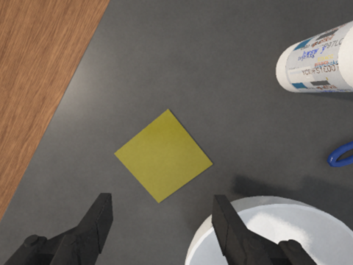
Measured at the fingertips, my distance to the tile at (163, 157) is 9.7 centimeters.
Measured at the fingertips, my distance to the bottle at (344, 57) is 14.3 centimeters.
